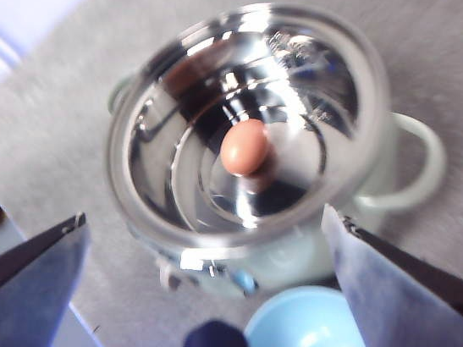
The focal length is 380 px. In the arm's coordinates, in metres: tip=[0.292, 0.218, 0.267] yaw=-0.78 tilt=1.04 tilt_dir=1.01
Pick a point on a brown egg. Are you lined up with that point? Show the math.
Brown egg: at (245, 148)
Where the gripper would land, going straight down: (306, 341)
Offset right in the picture ≈ -0.023 m
Offset up in the picture ≈ 0.145 m
Picture right, in the arm's axes = (cos(yaw), sin(yaw)) = (cos(-0.78), sin(-0.78)) = (0.711, -0.703)
Picture up, in the arm's axes = (-sin(yaw), cos(yaw)) = (0.703, 0.711)
Move = offset right × picture right + offset up × picture up = -0.023 × (0.711, -0.703) + 0.145 × (0.703, 0.711) = (0.086, 0.119) m
New position = tip + move = (0.292, 0.218) + (0.086, 0.119) = (0.378, 0.337) m
Length of the move = √(0.086² + 0.119²) = 0.147 m
Lined up (within 0.02 m)? 0.147 ≥ 0.02, so no
